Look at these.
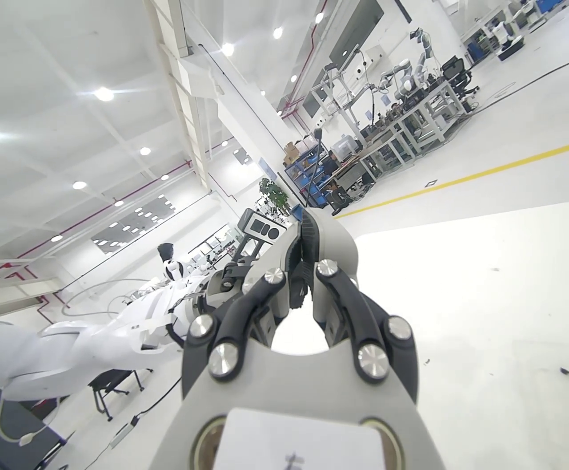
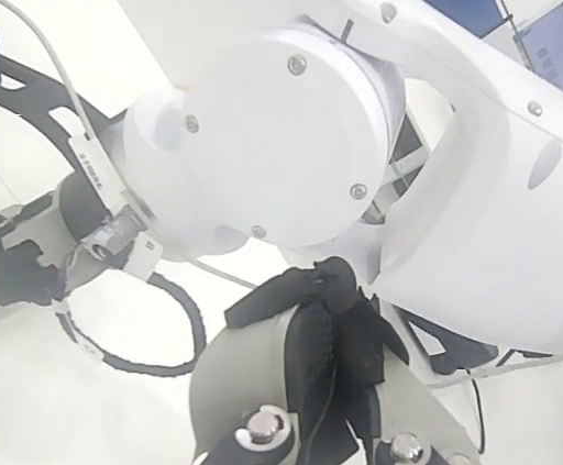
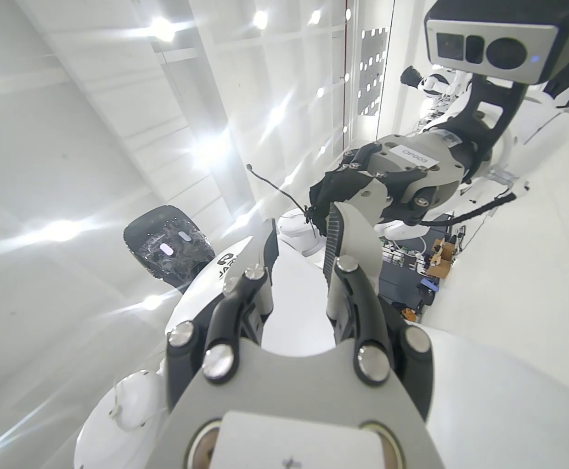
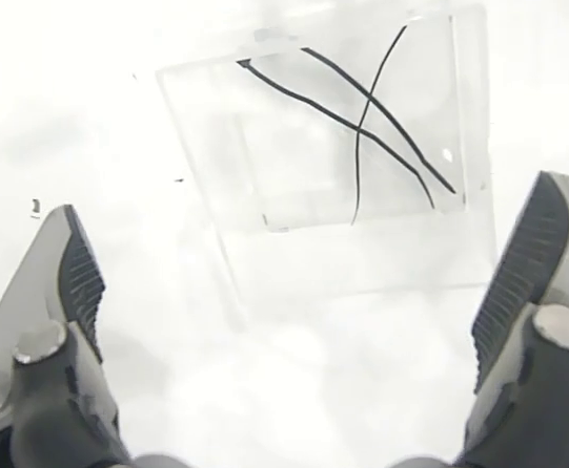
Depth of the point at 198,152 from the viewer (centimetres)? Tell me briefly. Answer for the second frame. The camera is 19 centimetres from the point at 198,152.
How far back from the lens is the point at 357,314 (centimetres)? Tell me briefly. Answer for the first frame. Estimated at 7 centimetres.
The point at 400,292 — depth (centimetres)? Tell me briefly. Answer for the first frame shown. Roughly 45 centimetres from the viewpoint.
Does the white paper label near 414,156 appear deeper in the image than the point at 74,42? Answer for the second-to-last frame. No.
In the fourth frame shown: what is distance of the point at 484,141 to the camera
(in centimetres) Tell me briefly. Somewhere near 17 centimetres.
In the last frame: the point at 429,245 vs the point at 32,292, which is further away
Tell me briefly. The point at 429,245 is more distant.
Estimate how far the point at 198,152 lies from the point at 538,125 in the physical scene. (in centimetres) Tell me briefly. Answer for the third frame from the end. They're about 12 centimetres apart.
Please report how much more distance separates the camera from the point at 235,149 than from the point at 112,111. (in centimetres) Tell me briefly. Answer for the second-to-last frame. The gap is 142 centimetres.
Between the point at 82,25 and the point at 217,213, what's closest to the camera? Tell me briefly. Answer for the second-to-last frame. The point at 82,25 is nearer.
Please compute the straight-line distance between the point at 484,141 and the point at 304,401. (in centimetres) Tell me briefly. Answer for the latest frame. About 18 centimetres.
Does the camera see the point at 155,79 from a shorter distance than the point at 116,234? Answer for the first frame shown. Yes.
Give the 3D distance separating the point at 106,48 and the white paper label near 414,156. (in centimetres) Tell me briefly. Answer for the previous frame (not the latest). That's roughly 464 centimetres.
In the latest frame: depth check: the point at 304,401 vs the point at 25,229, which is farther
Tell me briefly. I think the point at 304,401.
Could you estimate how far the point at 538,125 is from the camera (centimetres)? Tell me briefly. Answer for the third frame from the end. Its depth is about 16 centimetres.
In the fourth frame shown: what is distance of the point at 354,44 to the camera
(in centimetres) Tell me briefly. The point at 354,44 sits about 16 centimetres away.
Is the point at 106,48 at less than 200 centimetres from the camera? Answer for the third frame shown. No.
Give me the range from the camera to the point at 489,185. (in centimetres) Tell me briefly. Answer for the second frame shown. Depth: 16 centimetres.
